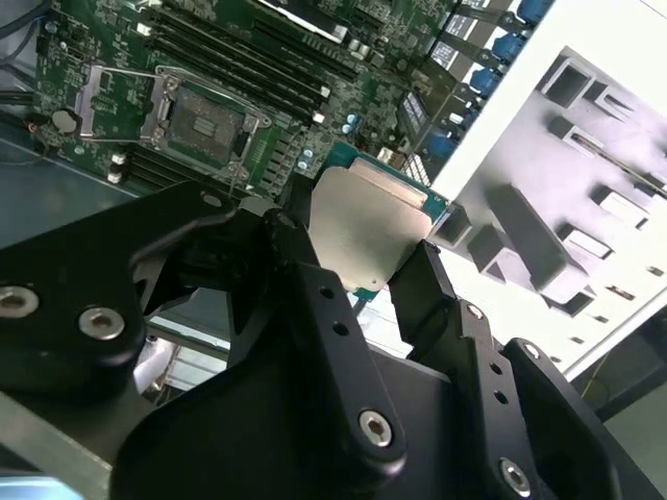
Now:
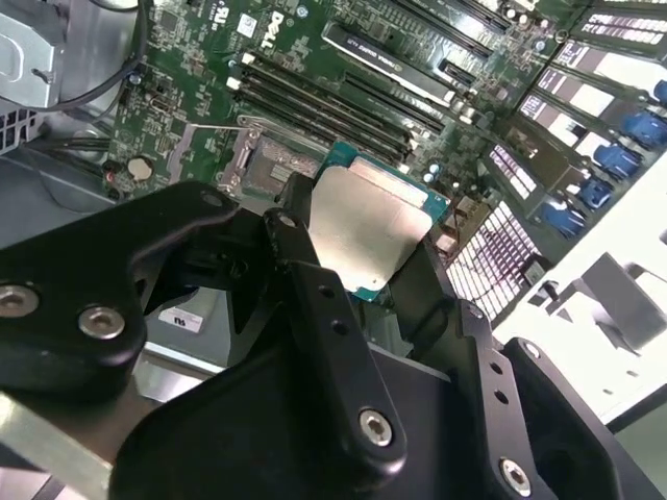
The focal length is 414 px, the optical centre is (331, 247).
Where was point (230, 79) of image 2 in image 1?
[140, 25]
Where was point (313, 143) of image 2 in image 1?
[231, 94]
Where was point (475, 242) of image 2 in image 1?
hidden
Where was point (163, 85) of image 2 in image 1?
[78, 34]
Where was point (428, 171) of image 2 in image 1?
[346, 121]
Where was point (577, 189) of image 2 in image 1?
[460, 118]
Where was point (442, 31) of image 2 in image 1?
out of view
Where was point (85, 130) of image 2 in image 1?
[12, 84]
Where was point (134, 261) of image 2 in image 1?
on the gripper
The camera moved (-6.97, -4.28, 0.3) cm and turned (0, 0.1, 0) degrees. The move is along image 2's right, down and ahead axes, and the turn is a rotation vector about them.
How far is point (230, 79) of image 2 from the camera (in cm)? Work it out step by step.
Match in image 1: (140, 25)
Lens distortion: small
Corrected for the turn = (140, 25) rotated by (0, -0.1, 0) degrees = (139, 25)
Shift in x = 139 - 230 = -91 px
Pixels from centre = 139 - 331 = -192 px
Depth = (focal length * move right - pixels from centre * move ahead) / shift = (414 * (-6.97) - (-192) * 0.3) / (-91) = (-2885.58 - (-57.6)) / (-91) = -2827.98 / (-91) = 31.1 cm
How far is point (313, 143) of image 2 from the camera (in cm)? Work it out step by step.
Match in image 1: (231, 94)
Lens distortion: small
Corrected for the turn = (231, 94) rotated by (0, -0.1, 0) degrees = (230, 94)
Shift in x = 230 - 313 = -83 px
Pixels from centre = 230 - 331 = -101 px
Depth = (focal length * move right - pixels from centre * move ahead) / shift = (414 * (-6.97) - (-101) * 0.3) / (-83) = (-2885.58 - (-30.3)) / (-83) = -2855.28 / (-83) = 34.4 cm
